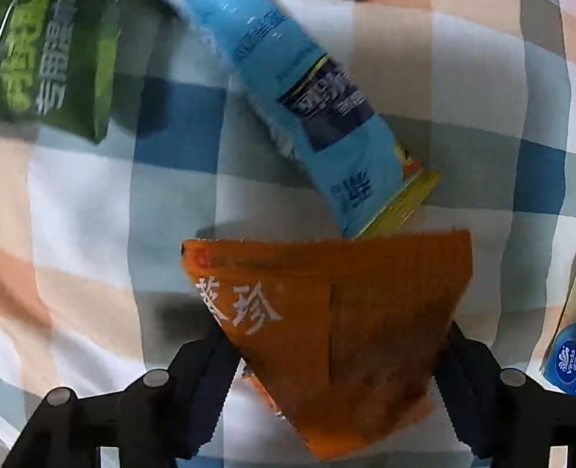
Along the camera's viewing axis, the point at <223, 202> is 9.7 cm out.
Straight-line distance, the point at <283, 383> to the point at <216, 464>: 5.6 cm.
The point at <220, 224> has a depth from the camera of 9.8 cm.
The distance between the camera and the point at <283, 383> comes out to 9.0 cm.
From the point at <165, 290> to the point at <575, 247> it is 14.4 cm.
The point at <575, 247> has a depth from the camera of 10.2 cm.
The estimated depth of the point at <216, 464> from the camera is 11.0 cm.
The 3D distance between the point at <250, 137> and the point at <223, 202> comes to 1.9 cm.
